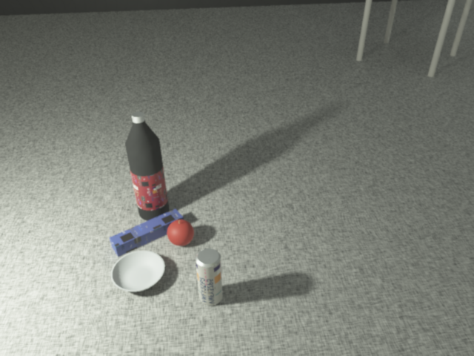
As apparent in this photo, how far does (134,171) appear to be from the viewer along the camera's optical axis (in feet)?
3.435

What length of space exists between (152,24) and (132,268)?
2.250 m

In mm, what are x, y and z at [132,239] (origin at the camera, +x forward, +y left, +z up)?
(1026, 267, -158)

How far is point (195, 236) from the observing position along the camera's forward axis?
1.086 m

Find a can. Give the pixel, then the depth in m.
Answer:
[209,276], 0.842 m

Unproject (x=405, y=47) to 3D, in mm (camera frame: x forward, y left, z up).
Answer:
(2347, -983, 759)

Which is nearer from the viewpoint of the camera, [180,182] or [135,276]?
[135,276]

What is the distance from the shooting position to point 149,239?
41.74 inches

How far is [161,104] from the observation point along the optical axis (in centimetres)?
176.0

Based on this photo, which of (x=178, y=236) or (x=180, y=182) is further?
(x=180, y=182)

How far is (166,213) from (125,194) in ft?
0.663

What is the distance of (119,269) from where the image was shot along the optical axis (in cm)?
97.2

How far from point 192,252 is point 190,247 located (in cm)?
1.9

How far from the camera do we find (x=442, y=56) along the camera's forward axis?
2.217 m

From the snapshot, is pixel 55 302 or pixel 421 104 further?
pixel 421 104

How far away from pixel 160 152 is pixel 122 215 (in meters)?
0.243

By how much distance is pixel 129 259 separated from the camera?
99.5 cm

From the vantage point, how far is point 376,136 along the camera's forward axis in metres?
1.515

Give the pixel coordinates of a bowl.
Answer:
[137, 271]
